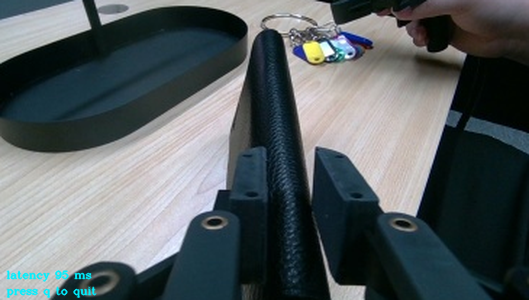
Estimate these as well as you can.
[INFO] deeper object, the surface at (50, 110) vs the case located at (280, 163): the surface at (50, 110)
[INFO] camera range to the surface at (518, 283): 5.6 cm
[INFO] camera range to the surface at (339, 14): 34.1 cm
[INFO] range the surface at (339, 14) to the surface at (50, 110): 30.8 cm
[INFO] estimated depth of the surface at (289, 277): 8.0 cm
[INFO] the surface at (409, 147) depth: 27.9 cm
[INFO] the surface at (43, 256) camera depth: 18.6 cm
